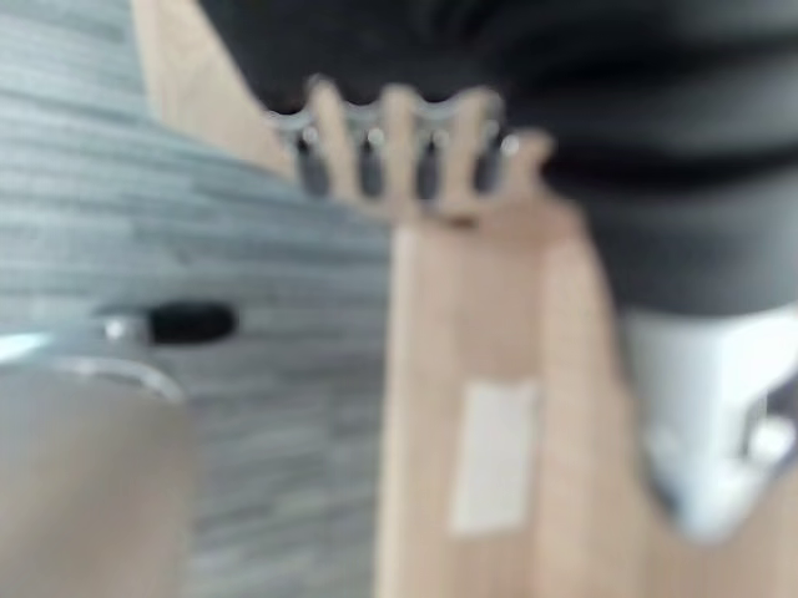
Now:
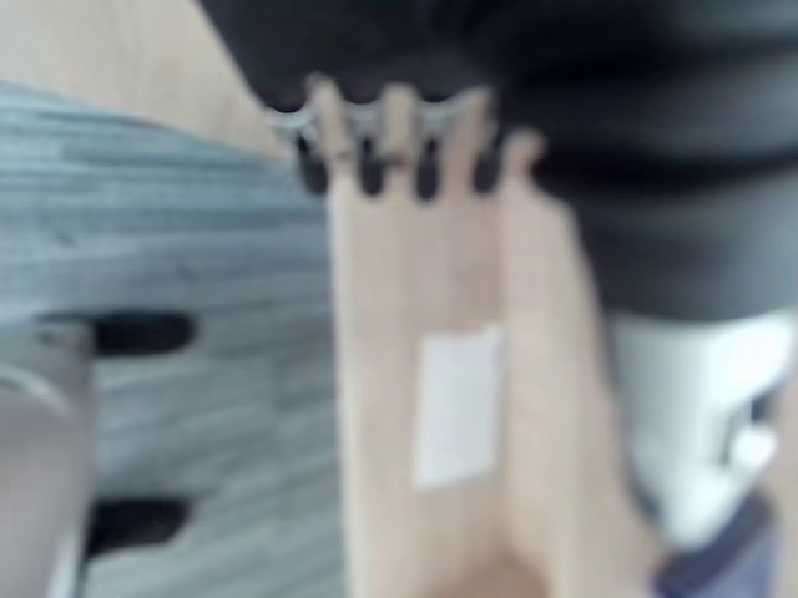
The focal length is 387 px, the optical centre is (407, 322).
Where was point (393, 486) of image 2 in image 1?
[426, 530]
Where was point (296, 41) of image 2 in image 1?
on the gripper
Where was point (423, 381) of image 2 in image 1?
[467, 429]
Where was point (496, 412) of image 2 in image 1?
[531, 470]
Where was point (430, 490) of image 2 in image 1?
[461, 539]
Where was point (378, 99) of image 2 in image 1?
on the gripper
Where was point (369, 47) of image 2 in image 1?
on the gripper
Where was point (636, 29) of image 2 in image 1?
on the gripper
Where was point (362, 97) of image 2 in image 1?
on the gripper
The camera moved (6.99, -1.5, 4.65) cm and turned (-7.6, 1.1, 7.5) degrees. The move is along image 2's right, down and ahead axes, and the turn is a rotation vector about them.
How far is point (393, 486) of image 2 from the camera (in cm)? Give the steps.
Match in image 1: (426, 530)
Lens distortion: small
Without the rotation = (426, 530) rotated by (7.6, -1.1, -7.5) degrees = (440, 464)
Parallax in x = 440 − 393 = 47 px
Pixels from centre = 440 − 407 = 33 px
Depth = (focal length × move right − pixels from centre × move ahead) / parallax = (387 × 6.99 − 33 × 4.65) / 47 = (2705.13 − 153.45) / 47 = 2551.68 / 47 = 54.3 cm
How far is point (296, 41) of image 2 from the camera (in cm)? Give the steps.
Match in image 1: it moves with the camera, so can't triangulate
Estimated depth ≈ 7.5 cm
